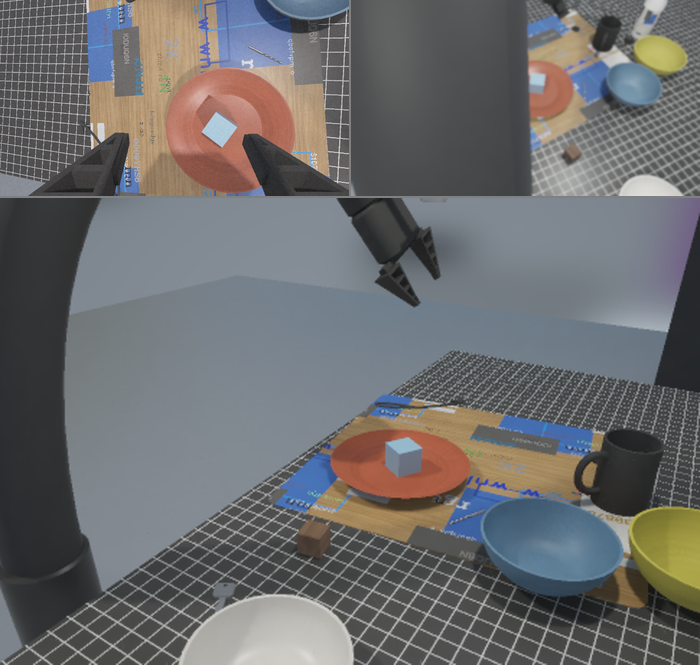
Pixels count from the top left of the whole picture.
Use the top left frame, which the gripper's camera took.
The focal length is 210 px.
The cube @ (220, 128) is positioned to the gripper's right.
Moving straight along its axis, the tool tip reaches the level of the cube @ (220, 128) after 16.4 centimetres.
